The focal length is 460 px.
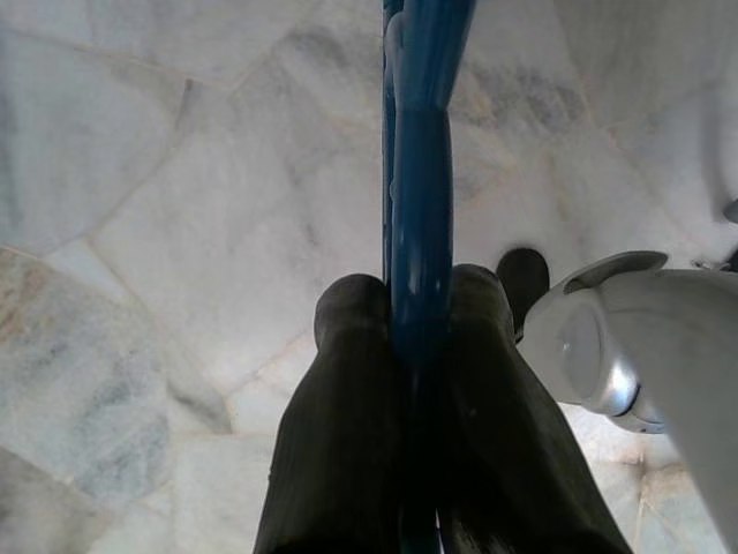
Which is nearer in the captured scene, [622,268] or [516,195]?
[622,268]

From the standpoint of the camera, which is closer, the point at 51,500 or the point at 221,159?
the point at 221,159

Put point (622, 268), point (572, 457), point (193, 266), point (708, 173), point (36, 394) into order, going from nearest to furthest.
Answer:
point (572, 457), point (622, 268), point (708, 173), point (193, 266), point (36, 394)

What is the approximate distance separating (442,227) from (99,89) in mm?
724

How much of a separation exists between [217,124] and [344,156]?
6.96 inches

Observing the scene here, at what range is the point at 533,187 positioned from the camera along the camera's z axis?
576 millimetres

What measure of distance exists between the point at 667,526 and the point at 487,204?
1.753ft

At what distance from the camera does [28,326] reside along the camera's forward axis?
2.403 feet

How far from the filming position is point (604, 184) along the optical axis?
0.56 meters

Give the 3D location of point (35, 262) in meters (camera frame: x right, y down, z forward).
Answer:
(-0.514, -0.028, 0.705)

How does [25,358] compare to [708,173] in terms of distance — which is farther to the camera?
[25,358]

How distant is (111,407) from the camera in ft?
2.41

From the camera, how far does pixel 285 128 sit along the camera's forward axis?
1.970 feet

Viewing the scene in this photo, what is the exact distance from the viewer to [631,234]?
0.57 meters

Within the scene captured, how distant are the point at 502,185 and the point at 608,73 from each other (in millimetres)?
176

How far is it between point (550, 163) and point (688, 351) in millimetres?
416

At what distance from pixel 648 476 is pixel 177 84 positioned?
0.84 metres

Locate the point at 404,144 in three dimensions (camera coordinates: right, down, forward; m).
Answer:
(0.005, -0.020, 0.067)

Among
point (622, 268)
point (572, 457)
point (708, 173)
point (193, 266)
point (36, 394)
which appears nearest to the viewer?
point (572, 457)

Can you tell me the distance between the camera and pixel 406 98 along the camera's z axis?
0.07 meters

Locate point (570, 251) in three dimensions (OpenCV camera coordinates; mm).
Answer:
(251, -37, 580)

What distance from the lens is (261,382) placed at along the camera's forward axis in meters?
0.68

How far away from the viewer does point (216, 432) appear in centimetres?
70.8
